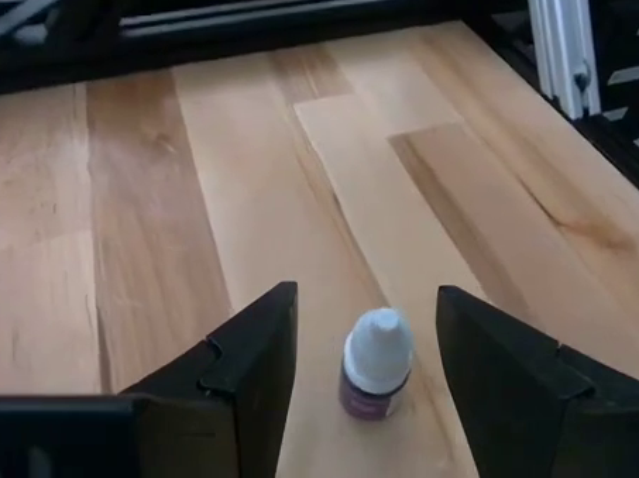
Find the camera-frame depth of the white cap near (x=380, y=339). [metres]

0.11

